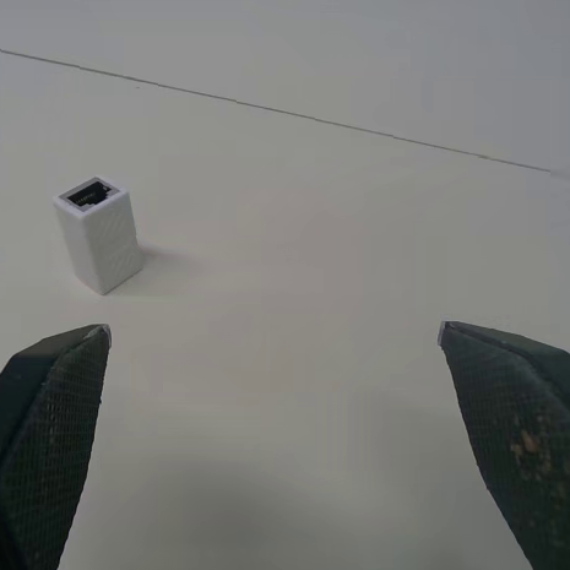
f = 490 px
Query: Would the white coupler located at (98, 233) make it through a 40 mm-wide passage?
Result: yep
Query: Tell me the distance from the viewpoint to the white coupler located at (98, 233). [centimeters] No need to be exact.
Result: 17 cm or so.
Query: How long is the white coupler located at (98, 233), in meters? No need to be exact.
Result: Best guess, 0.04 m.
